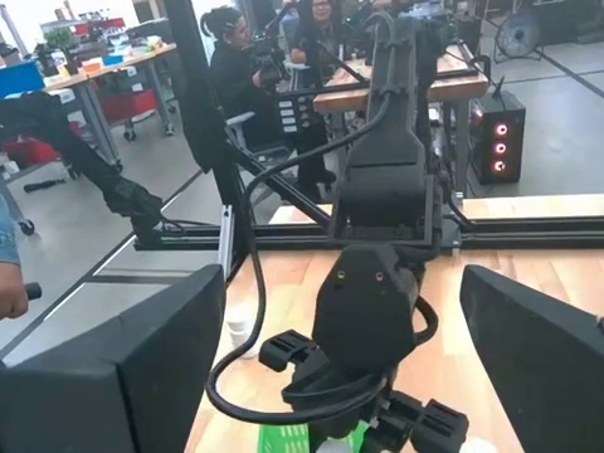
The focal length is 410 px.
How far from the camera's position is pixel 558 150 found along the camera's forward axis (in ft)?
9.45

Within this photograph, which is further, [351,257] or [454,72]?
[454,72]

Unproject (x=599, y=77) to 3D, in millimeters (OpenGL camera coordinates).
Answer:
(3112, 1558, -4198)

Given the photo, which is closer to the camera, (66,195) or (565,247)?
(565,247)

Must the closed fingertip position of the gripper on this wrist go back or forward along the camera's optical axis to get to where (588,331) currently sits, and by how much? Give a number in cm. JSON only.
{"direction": "back", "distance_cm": 4.1}

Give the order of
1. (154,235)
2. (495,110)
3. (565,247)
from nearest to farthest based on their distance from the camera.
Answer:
(565,247), (154,235), (495,110)

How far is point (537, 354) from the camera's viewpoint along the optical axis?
76mm

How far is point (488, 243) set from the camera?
0.70 metres

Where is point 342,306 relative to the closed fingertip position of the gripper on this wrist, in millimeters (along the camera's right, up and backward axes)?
(15, -32, -146)

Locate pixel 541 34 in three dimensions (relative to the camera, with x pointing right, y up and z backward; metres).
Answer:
(2.990, 2.392, -5.011)

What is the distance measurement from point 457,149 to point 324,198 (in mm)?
867

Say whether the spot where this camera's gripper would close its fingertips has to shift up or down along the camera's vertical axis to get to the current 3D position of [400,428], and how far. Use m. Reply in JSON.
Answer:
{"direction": "down", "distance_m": 0.137}

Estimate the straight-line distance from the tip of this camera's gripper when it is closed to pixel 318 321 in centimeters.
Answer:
15.9

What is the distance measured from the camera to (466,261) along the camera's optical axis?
2.257ft

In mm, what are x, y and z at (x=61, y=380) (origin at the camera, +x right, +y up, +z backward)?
(-28, -18, -47)

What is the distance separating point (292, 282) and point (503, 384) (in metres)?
0.64

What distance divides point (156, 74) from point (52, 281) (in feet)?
9.55

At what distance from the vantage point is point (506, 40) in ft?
16.42

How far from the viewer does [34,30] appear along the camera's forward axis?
4.08 metres

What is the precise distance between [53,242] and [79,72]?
164.6 centimetres

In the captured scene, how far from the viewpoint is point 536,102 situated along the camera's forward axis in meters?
3.86

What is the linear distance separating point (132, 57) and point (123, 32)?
2.334 feet

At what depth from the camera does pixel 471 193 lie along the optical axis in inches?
99.88

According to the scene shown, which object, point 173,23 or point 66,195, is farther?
point 66,195

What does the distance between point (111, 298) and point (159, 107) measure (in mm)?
3060

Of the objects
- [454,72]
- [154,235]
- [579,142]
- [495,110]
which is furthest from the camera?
[579,142]

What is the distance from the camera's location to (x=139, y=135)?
5.00 meters
